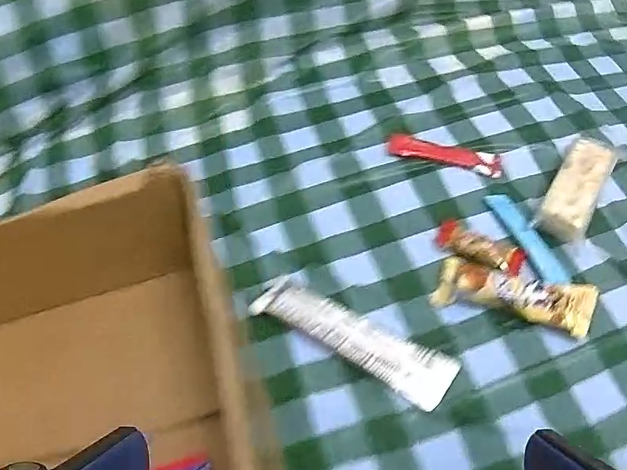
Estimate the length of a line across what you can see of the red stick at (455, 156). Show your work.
True size ≈ 11.1 cm
Edge pixels: (386, 142), (502, 167)
Apparent size = √((502 − 386)² + (167 − 142)²) = 119 px
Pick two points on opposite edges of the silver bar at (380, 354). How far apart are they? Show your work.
True size ≈ 16.4 cm
Edge pixels: (260, 294), (448, 389)
Apparent size = √((448 − 260)² + (389 − 294)²) = 211 px
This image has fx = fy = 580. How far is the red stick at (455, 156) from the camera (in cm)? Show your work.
Distance from the camera = focal length × true size / apparent size = 580 × 11.1 / 119 = 54.1 cm
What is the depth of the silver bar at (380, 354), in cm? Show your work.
Distance from the camera = focal length × true size / apparent size = 580 × 16.4 / 211 = 45.1 cm
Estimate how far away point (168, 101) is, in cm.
59.7
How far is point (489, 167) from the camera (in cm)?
51.0
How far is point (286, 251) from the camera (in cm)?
48.7
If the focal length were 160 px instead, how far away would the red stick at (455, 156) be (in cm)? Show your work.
Distance from the camera = focal length × true size / apparent size = 160 × 11.1 / 119 = 14.9 cm
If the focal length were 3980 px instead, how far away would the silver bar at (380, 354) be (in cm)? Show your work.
Distance from the camera = focal length × true size / apparent size = 3980 × 16.4 / 211 = 309.3 cm
